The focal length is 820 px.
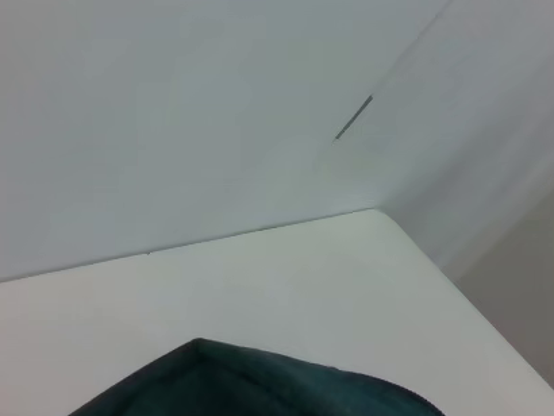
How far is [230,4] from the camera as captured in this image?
1.311 feet

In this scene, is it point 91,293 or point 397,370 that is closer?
point 91,293

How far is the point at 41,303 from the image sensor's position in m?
0.468

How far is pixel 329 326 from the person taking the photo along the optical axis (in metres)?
0.641

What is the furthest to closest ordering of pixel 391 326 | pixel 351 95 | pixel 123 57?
pixel 391 326, pixel 351 95, pixel 123 57

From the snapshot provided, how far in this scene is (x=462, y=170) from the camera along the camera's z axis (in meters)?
0.991

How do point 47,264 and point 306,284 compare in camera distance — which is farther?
point 306,284

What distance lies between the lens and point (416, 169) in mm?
852

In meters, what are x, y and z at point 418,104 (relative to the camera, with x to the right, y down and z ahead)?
(0.120, -0.088, 0.700)

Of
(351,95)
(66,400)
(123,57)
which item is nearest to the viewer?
(123,57)

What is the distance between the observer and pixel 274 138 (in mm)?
556

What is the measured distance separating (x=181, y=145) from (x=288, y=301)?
0.649 ft

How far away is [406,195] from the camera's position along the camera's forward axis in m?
0.906

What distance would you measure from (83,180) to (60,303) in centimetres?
8.6

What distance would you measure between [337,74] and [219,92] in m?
0.114

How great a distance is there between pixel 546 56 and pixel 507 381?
330mm

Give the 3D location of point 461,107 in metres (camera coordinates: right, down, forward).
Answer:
(0.174, -0.096, 0.784)

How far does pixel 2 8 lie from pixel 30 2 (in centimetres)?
1.2

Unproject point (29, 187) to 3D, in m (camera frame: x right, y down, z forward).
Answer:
(-0.123, -0.010, 0.405)

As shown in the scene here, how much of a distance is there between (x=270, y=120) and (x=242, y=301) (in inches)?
5.49

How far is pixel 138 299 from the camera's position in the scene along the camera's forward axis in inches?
20.56

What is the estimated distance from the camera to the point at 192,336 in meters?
0.530

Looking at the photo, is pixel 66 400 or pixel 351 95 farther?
pixel 351 95
